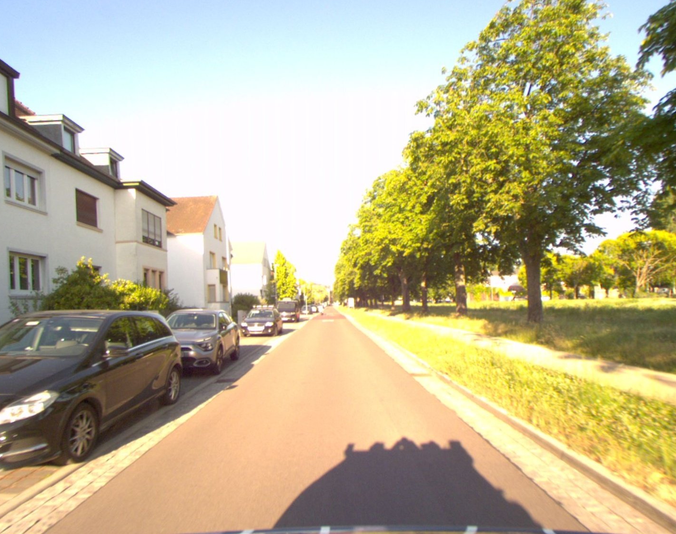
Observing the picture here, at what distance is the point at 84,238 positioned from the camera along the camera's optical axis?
58.6 ft

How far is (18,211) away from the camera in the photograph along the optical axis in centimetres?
1412

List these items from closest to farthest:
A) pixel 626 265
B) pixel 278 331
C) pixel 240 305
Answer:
pixel 278 331 < pixel 240 305 < pixel 626 265

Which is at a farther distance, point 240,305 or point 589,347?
point 240,305

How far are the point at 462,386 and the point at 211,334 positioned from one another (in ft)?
19.9

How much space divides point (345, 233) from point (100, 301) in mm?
35821

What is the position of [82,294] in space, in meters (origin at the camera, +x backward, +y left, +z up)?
(-13.44, 8.15, -0.90)

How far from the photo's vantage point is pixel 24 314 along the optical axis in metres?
11.7

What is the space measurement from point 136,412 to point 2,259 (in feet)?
35.5

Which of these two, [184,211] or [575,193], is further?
[184,211]

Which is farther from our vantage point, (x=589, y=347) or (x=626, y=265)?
(x=626, y=265)

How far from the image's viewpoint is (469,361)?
10.1 m

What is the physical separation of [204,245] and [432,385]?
2969 centimetres

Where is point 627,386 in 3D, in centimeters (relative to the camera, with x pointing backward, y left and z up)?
(-726, -482, -202)

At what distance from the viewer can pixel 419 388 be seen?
26.9ft

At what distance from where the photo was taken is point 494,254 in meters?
27.4

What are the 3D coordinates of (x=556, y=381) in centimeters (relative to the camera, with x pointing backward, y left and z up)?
(-743, -372, -200)

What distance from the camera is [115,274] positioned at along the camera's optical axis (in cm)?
2021

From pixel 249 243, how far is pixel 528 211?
56125 millimetres

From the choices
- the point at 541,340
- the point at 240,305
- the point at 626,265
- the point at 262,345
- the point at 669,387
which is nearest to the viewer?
the point at 669,387

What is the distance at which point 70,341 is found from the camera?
516 centimetres

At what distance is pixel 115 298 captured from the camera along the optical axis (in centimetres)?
1405

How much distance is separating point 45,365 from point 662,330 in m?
16.0
